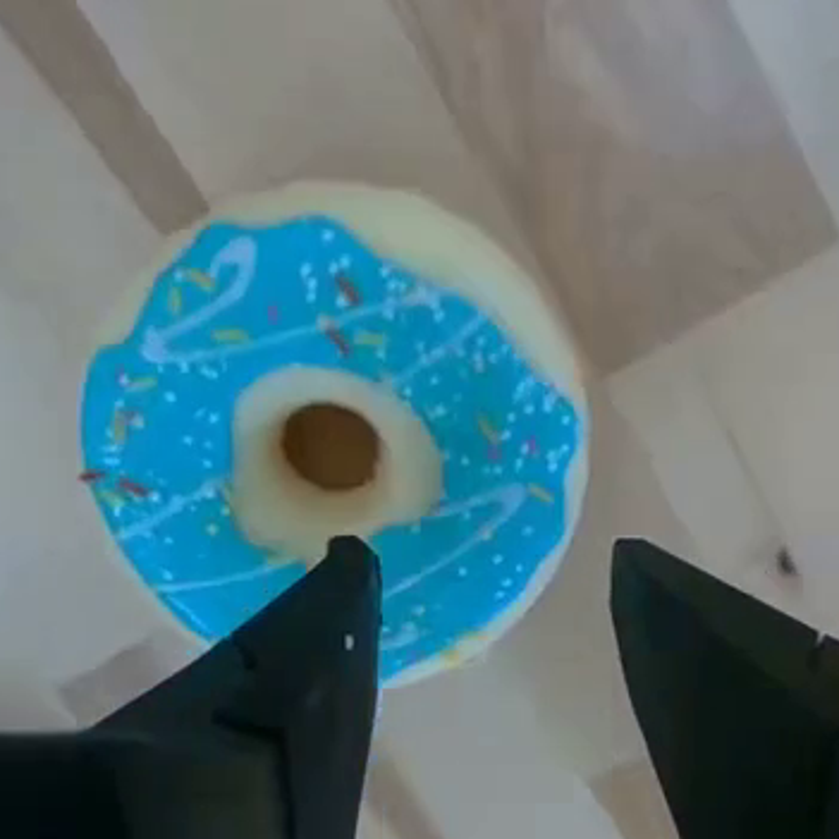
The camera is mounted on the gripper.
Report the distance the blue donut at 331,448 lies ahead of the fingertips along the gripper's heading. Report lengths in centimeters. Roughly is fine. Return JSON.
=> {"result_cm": 2}
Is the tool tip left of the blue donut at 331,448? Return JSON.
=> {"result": false}
